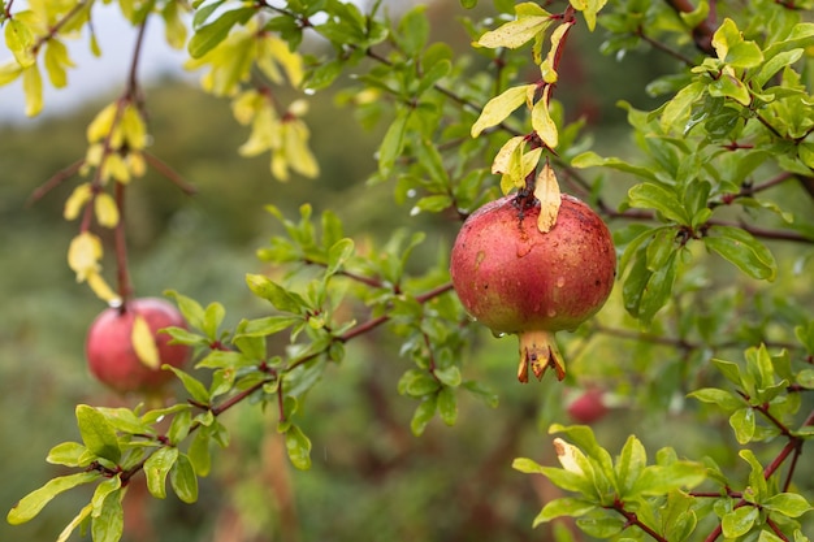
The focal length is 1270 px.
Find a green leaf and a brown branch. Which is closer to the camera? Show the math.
Green leaf: pixel (47, 495), depth ~ 64.4 cm
Brown branch: pixel (169, 173), depth ~ 100.0 cm
Depths: 64.4 < 100.0
Closer to the camera: green leaf
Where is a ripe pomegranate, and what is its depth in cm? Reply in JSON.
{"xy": [533, 273], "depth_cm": 59.5}
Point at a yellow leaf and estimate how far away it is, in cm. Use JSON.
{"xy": [515, 33], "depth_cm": 60.0}
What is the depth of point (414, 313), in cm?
78.2
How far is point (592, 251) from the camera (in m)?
0.60
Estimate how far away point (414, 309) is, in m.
0.78
